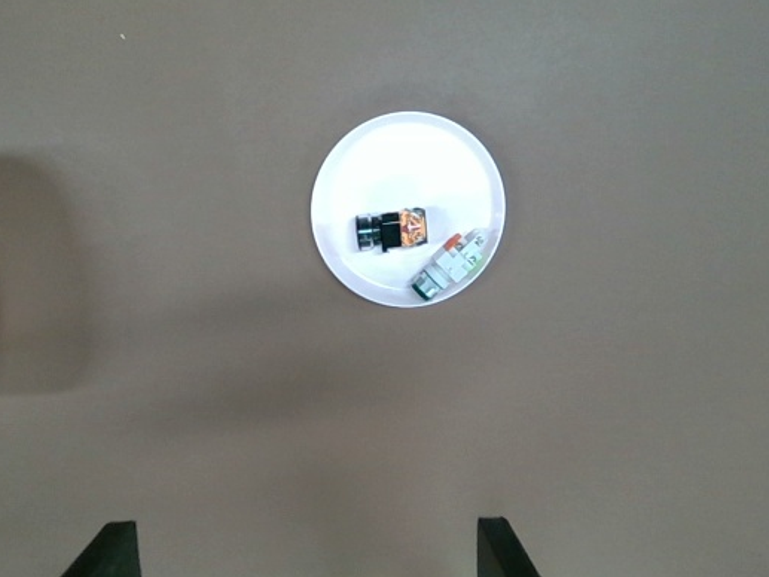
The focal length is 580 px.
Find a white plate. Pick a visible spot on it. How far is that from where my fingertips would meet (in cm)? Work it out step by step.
Where the fingertips would meet: at (307, 530), depth ≈ 16.4 cm
White plate: at (399, 161), depth ≈ 55.2 cm
Ahead = object depth - fingertip depth = 55.2 - 16.4 = 38.8 cm
Right of the fingertips ≈ 6.3 cm
Down from the fingertips ≈ -21.3 cm
Straight-line distance = sqrt(ahead^2 + right^2 + down^2) = sqrt(38.8^2 + 6.3^2 + (-21.3)^2) = 44.7 cm
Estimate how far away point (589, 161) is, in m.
0.541
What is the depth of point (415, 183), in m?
0.557
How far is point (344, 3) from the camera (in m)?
0.522
